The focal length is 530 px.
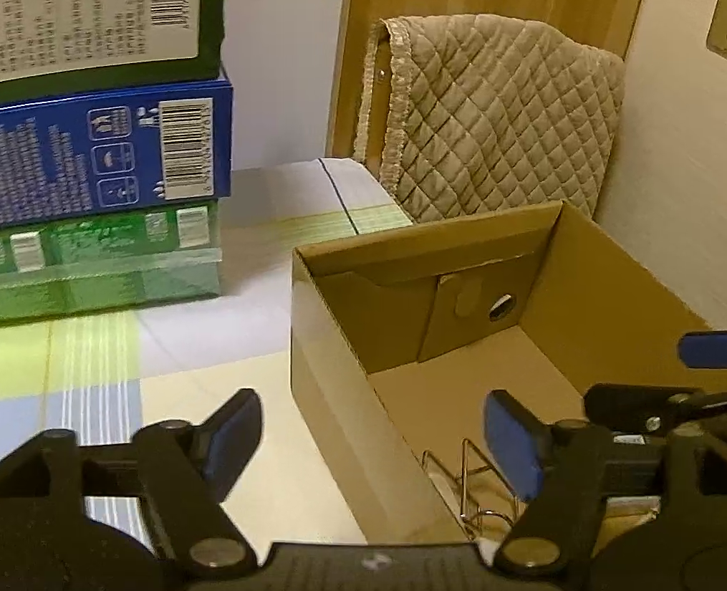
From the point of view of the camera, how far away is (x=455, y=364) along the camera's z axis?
41.2cm

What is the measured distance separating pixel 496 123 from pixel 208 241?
40.9 centimetres

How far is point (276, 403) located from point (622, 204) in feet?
2.358

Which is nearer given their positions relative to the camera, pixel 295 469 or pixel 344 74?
pixel 295 469

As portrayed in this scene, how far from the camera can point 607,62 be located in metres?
0.655

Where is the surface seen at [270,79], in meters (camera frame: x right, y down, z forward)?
(-0.153, -0.350, 0.812)

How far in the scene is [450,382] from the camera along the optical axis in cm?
39.9

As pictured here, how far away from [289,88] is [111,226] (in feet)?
1.519

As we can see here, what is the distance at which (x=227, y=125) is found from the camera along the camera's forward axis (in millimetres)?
340

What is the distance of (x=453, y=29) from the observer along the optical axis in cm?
54.6

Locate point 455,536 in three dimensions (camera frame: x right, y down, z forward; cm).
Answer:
(3.3, 8.8, 18.0)

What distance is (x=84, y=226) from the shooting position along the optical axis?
1.143 ft

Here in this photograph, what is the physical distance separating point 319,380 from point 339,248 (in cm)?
7.5

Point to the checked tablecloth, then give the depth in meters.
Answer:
(29,358), 0.357 meters

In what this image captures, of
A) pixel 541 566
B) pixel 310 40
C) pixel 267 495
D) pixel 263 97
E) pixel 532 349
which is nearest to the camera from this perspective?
pixel 541 566

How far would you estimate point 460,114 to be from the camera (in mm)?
606

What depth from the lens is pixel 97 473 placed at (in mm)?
84

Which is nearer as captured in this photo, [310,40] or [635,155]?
[310,40]
